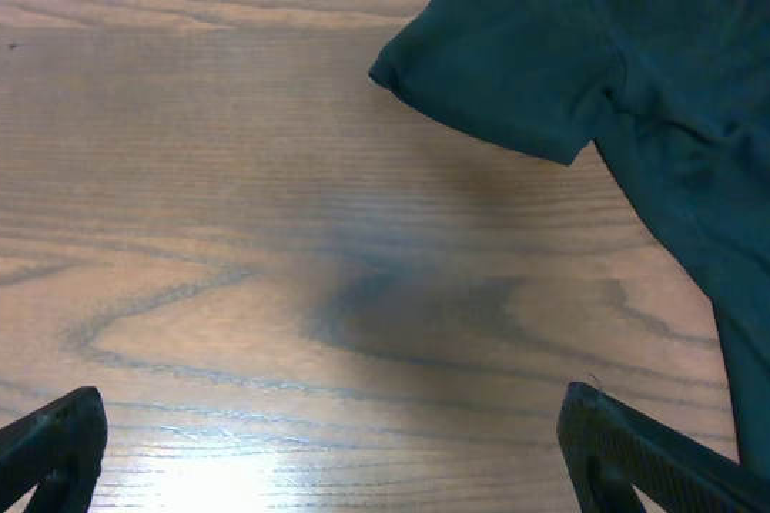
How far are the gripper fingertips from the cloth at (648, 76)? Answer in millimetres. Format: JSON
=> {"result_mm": 317}
